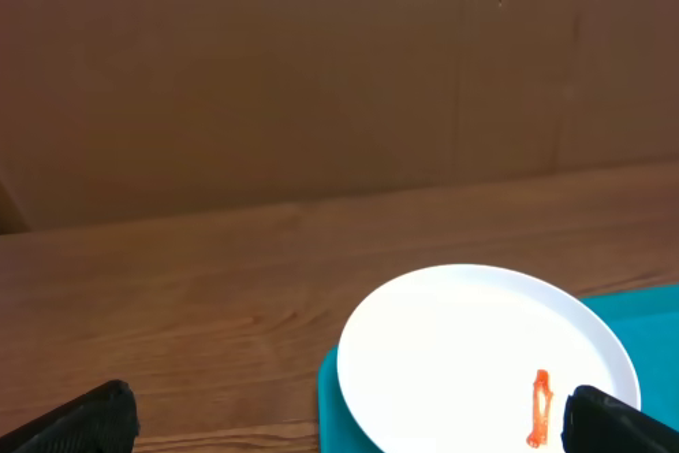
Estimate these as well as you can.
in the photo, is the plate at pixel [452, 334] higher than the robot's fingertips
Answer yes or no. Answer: yes
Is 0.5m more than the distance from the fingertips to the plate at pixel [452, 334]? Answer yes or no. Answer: yes
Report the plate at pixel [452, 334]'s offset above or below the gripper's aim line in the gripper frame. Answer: down 0.134m
